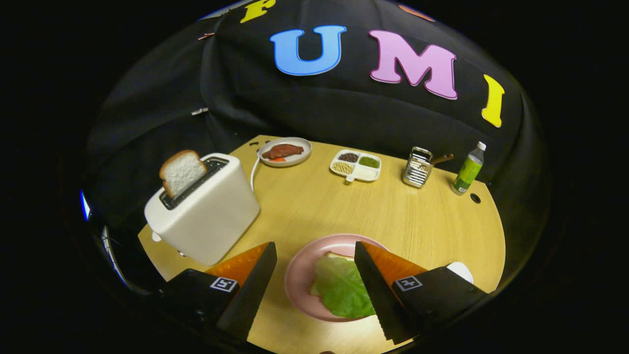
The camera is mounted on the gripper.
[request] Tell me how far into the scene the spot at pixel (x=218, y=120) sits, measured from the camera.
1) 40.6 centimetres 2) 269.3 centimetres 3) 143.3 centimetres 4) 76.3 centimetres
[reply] 4) 76.3 centimetres
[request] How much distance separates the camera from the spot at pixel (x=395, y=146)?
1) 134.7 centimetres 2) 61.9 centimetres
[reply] 2) 61.9 centimetres
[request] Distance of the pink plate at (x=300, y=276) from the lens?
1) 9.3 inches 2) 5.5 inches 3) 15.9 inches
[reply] 1) 9.3 inches
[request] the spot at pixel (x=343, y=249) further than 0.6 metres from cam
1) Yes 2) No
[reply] 2) No
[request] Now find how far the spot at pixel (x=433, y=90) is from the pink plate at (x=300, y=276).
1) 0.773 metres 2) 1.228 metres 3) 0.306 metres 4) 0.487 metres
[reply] 1) 0.773 metres
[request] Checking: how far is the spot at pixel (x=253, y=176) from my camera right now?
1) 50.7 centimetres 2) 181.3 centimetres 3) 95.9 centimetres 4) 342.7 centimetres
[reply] 1) 50.7 centimetres
